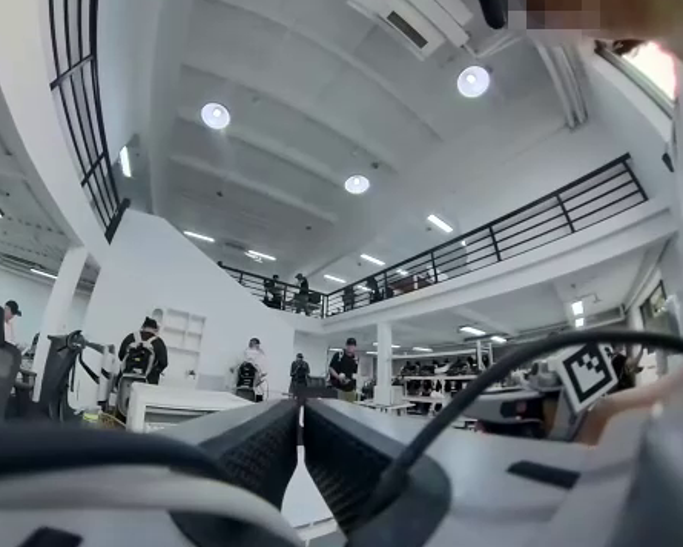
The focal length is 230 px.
### How do point [272, 243] and point [425, 96] compare, which is closer to the camera?
point [425, 96]

### Can you tell how much farther the camera is from point [313, 192] than from point [243, 354]? Give it in m. Leave out the unit.
1.98

### How far is point [192, 292] from point [272, 243]? Give it in m. Leave out the unit.
3.82

### I'd like the distance from the camera to point [485, 120]. Give it in m. Leave out the unit.
4.12

